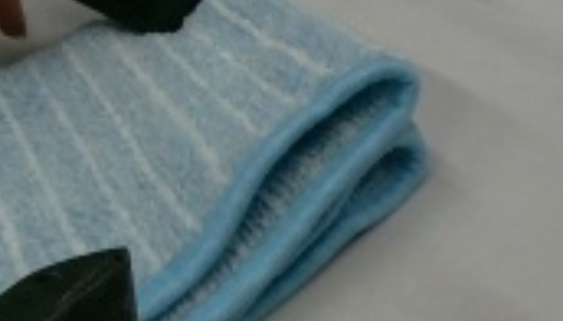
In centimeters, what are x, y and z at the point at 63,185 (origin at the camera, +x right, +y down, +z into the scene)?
(-5.9, 0.7, 21.1)

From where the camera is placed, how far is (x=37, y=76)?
251mm

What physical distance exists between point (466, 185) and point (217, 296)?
7.2cm

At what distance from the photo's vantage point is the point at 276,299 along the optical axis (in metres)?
0.182

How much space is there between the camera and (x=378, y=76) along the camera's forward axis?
0.588ft

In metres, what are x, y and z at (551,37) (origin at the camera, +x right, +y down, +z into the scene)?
(0.085, -0.039, 0.216)

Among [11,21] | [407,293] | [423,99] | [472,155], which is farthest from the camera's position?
[11,21]

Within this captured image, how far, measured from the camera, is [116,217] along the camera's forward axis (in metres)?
0.195

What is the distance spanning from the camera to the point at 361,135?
0.180 m

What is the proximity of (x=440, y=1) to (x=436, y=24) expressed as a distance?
0.040ft

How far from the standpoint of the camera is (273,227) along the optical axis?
176mm

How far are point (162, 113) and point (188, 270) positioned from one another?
5.7 centimetres

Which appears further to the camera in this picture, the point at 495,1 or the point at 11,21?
the point at 11,21

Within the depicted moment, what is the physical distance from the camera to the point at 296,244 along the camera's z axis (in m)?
0.174

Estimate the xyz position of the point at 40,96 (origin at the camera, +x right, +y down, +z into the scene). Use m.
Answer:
(-0.074, -0.019, 0.245)

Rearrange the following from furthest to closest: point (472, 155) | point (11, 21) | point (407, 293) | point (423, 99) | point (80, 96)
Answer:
point (11, 21)
point (80, 96)
point (423, 99)
point (472, 155)
point (407, 293)

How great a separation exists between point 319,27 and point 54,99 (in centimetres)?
9.0

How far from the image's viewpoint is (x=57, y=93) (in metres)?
0.244

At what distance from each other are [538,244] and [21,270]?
13.1cm

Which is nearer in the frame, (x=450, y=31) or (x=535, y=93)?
(x=535, y=93)

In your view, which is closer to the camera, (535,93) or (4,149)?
(535,93)

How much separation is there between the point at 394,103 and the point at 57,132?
0.351 ft

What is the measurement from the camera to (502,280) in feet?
0.544
